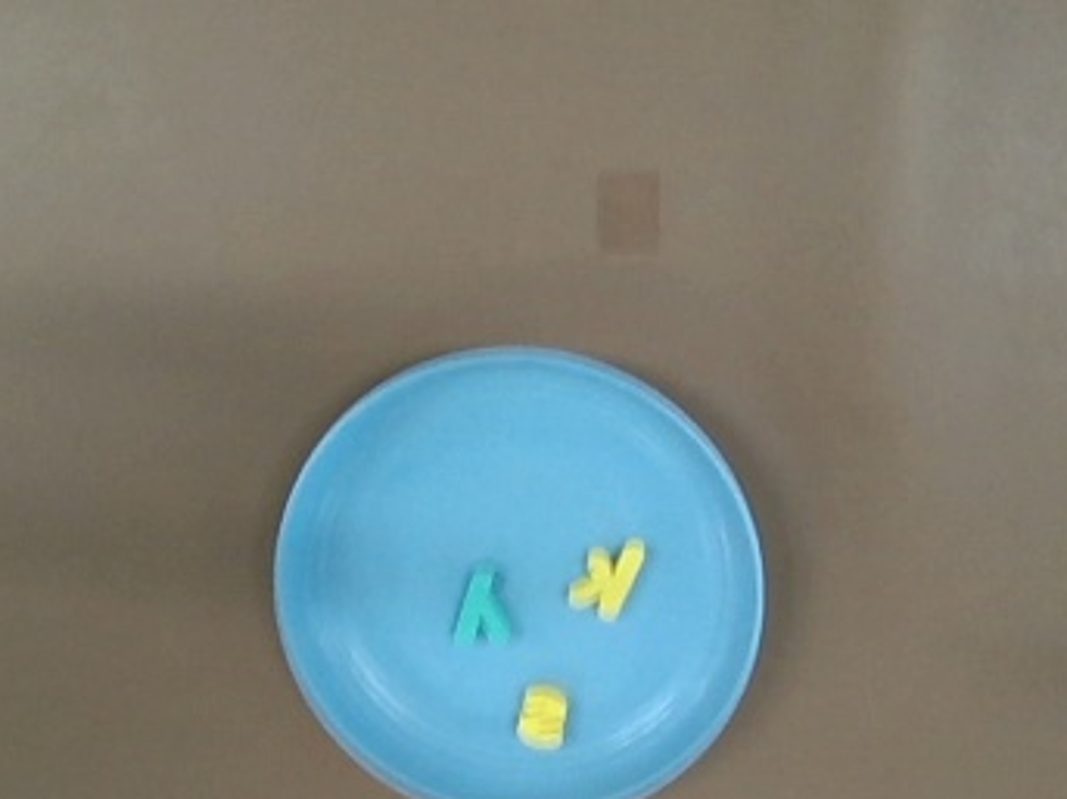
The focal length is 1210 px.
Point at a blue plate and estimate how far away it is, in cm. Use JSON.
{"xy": [499, 464], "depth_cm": 49.3}
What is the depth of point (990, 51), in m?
0.435
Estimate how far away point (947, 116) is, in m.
0.442
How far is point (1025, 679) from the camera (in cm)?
48.6
